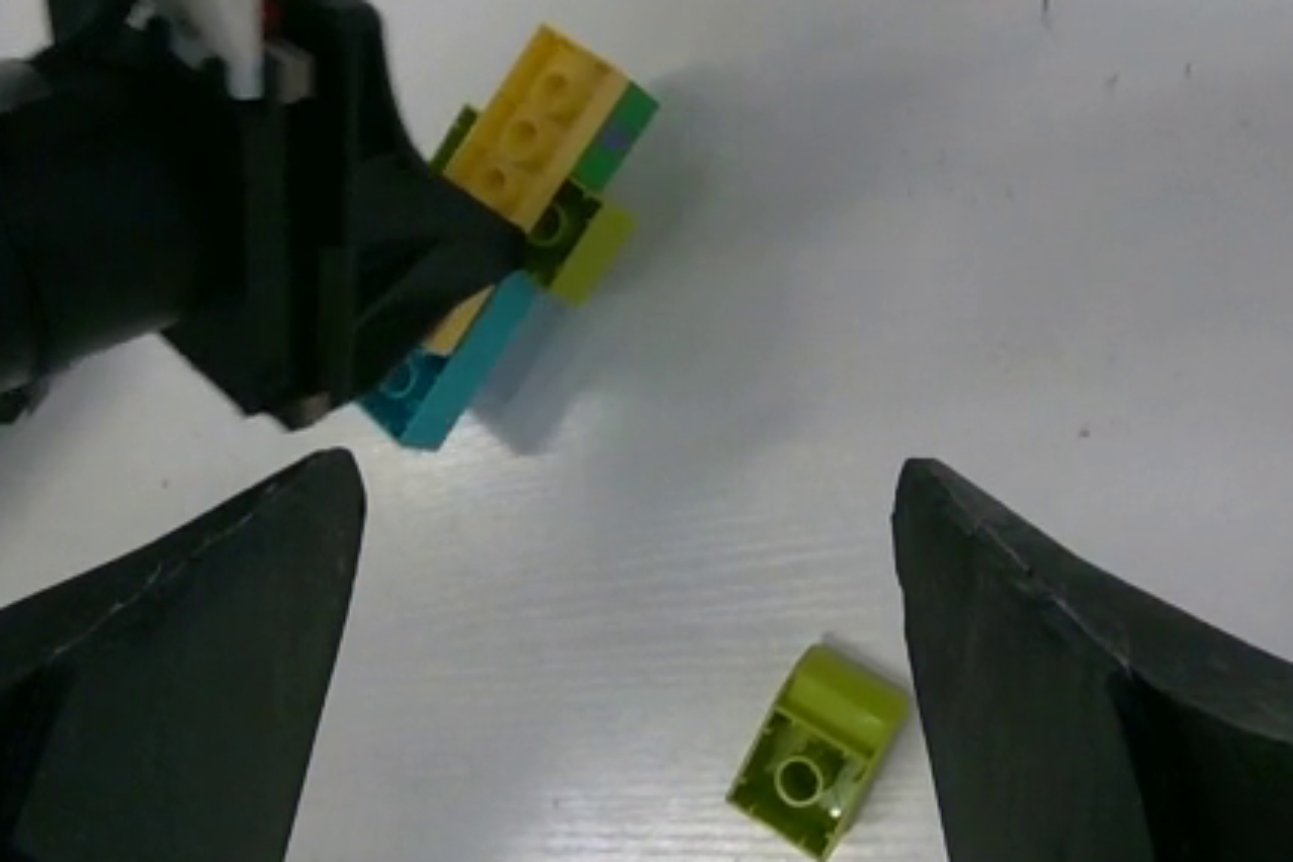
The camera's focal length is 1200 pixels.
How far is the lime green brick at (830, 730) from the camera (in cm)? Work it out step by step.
True size ≈ 5.1 cm
Opposite edges: (776, 831), (864, 668)
Size in pixels = sqrt((864 - 776)^2 + (831 - 668)^2) = 185 px
Depth = focal length * true size / size in pixels = 1200 * 5.1 / 185 = 33.1 cm
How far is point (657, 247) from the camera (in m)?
0.381
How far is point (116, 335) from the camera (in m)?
0.229
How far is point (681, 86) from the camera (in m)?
0.384
